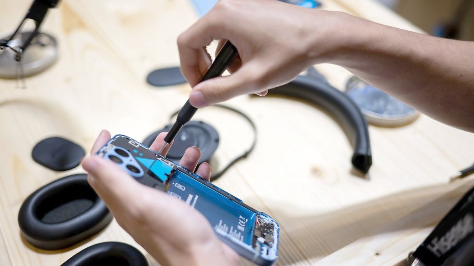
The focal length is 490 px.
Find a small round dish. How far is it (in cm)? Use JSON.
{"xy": [379, 105], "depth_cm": 57.9}
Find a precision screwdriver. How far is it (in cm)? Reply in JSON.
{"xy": [210, 73], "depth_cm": 41.5}
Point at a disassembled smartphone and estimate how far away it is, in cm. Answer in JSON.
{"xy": [201, 198], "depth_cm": 39.9}
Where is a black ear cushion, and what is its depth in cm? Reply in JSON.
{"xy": [62, 213], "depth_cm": 45.0}
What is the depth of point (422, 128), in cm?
56.4
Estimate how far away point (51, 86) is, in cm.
59.0
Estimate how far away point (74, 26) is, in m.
0.680
